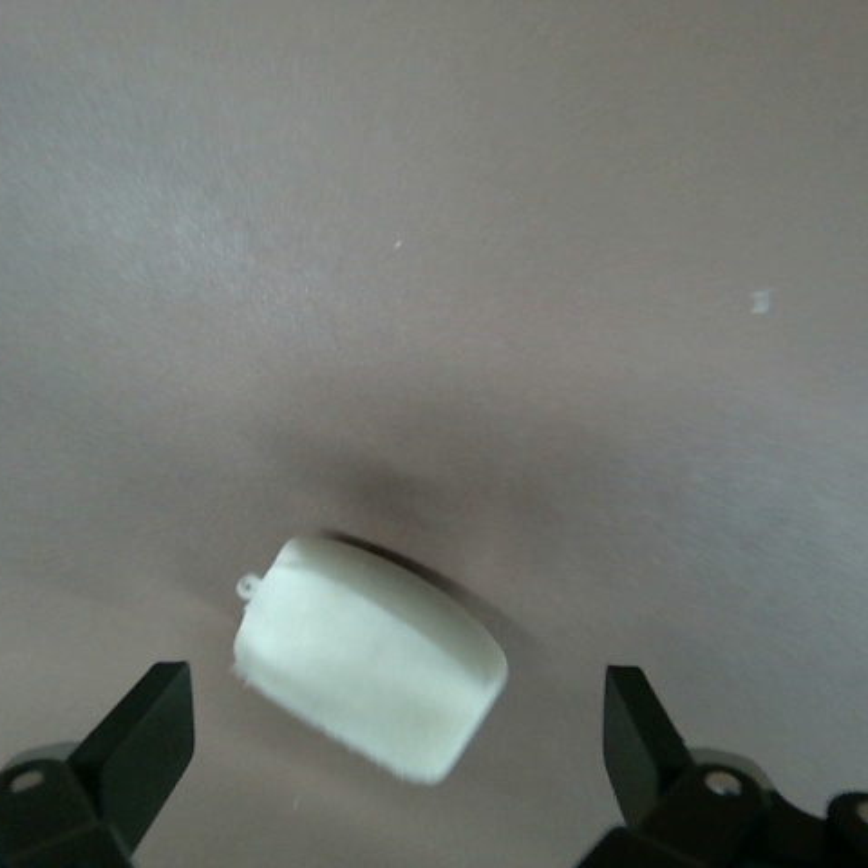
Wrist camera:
Q: What does the arm have to do, in the gripper's frame, to bring its fingertips to the bun @ (x=373, y=660), in metres?
A: 0.006 metres left, 0.011 metres up, 0.001 metres forward
